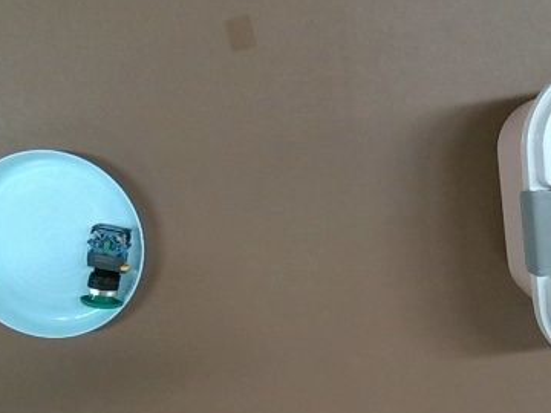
**Question:** depth of the surface at (63,8)
[mm] No need to be exact.
**Answer:** 570

**Question:** Checking: how far is the surface at (498,257) from my camera right now in mm? No need to be exact.
**Answer:** 592

**Question:** Is the gap between the camera and the surface at (533,118) smaller than 900 millimetres?
**Answer:** yes

**Question:** How far into the scene is the surface at (267,107), counting from the camera in mm? No need to be exact.
**Answer:** 578

**Question:** Could you estimate how far the surface at (421,106) is from the camera in mm? No need to be exact.
**Answer:** 577

**Question:** Where along the depth axis is the surface at (49,126), counting from the camera in mm? No need to be exact.
**Answer:** 581

